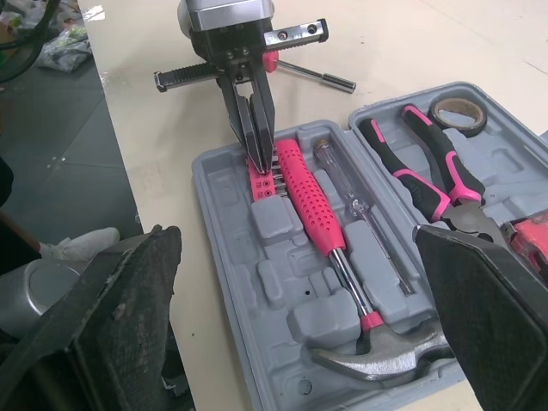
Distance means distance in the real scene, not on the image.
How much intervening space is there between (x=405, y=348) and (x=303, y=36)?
0.20 m

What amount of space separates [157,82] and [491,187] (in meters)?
0.25

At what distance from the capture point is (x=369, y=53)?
0.35 m

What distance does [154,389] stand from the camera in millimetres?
73

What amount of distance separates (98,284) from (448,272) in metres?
0.08

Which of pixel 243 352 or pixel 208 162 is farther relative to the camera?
pixel 208 162

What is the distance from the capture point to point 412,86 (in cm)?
32.0

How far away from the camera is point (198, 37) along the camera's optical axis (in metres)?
0.21

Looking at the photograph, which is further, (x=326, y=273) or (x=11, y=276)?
(x=11, y=276)

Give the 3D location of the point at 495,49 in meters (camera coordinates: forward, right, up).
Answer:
(0.348, 0.232, 0.163)

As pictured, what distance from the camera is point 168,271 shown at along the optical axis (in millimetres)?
90

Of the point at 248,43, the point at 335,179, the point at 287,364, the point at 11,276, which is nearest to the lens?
the point at 287,364

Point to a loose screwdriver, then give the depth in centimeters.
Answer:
(317, 76), 33.5 centimeters

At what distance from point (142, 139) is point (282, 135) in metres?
0.13

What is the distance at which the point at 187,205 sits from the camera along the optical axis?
0.26 m

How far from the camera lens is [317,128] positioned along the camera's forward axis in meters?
0.27

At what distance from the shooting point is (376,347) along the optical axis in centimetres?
17.9

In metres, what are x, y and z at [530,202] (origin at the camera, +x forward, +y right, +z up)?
(0.227, 0.175, 0.002)
